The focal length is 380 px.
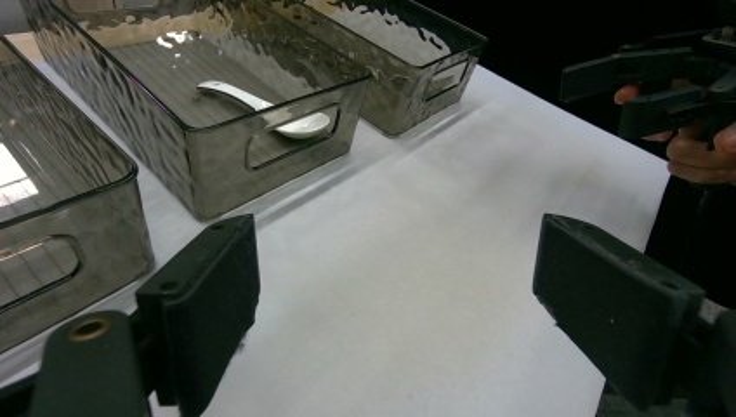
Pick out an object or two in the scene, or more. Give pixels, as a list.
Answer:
- white spoon (259,103)

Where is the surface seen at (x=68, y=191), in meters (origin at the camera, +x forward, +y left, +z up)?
(0.241, 0.193, 0.011)

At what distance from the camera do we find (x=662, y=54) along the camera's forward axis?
0.886 ft

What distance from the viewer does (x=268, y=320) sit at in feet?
0.71

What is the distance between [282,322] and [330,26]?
0.27 metres

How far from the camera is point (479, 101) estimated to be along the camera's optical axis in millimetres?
480

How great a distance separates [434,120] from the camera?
418mm

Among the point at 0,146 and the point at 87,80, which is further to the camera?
the point at 87,80

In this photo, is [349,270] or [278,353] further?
[349,270]

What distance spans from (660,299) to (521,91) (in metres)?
0.54

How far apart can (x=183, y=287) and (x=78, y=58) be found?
29.2cm

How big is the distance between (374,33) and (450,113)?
0.17m

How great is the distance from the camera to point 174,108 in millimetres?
324

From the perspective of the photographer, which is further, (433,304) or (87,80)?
(87,80)

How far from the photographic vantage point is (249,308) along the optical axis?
92 millimetres

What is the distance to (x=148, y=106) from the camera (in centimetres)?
22.1

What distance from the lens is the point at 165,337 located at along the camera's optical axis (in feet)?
0.21

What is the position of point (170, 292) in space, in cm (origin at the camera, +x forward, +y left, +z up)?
(6.4, 3.4, -1.4)
